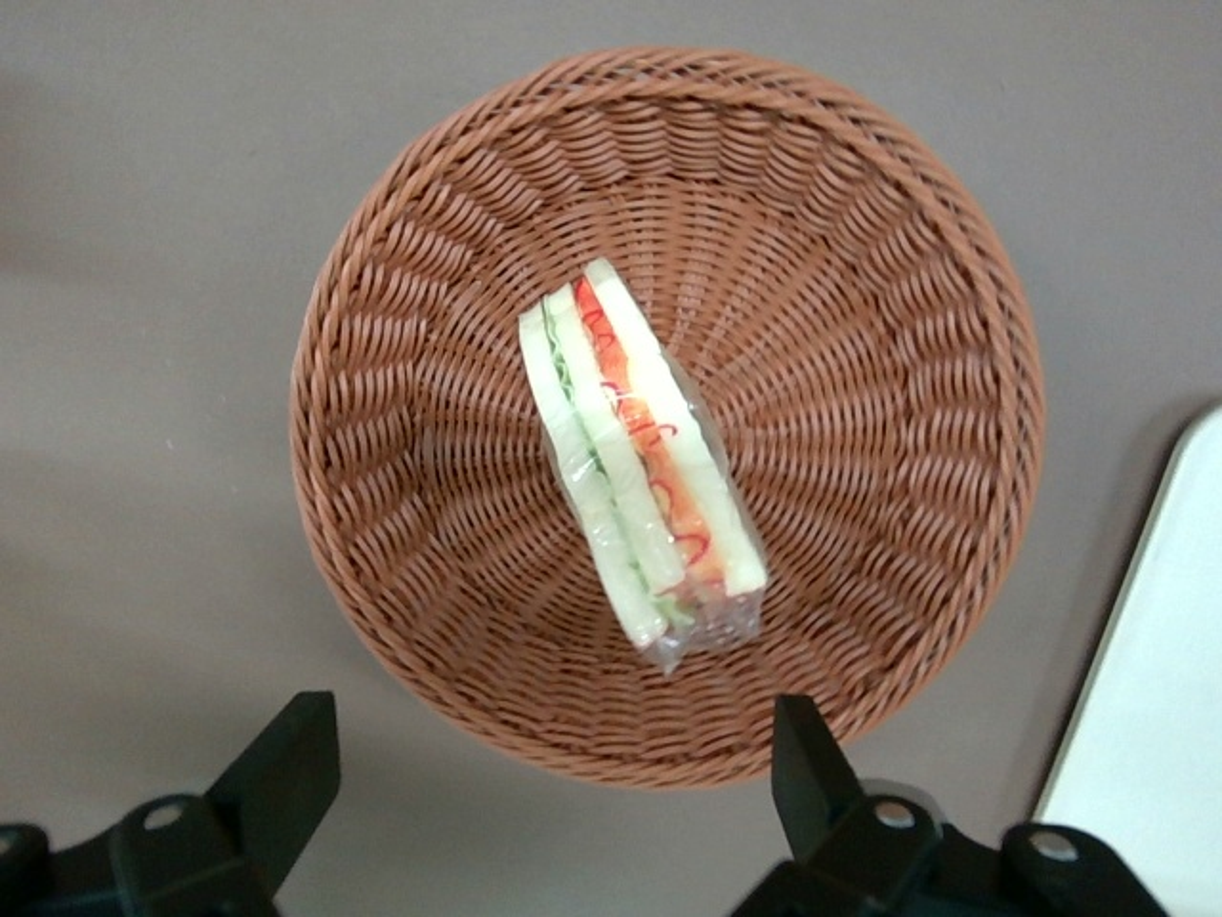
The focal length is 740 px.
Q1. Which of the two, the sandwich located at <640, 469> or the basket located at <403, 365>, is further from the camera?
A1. basket

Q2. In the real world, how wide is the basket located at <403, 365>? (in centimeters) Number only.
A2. 28.8

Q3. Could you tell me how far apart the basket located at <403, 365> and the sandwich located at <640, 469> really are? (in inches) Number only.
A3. 5.3

